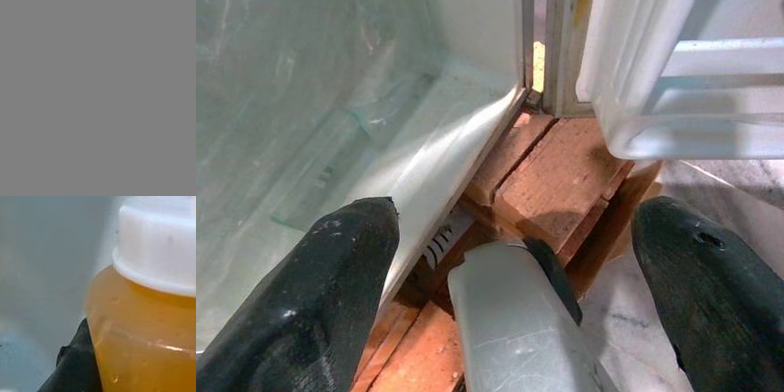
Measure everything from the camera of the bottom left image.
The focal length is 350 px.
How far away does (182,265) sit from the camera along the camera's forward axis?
5.9cm

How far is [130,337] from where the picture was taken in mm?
60

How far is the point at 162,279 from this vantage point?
6.0 cm

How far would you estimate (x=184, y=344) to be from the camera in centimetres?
5.5

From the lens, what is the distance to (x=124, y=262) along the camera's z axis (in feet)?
0.216

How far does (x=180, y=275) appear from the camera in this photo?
0.059 metres

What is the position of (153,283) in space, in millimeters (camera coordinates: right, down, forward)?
(10, -2, 60)

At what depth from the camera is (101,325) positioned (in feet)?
0.217

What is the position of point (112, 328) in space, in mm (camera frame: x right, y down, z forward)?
(3, 6, 64)

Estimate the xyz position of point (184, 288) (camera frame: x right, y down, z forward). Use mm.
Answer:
(15, -1, 58)

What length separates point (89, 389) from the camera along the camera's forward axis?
0.062 m

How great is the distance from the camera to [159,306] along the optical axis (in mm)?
61
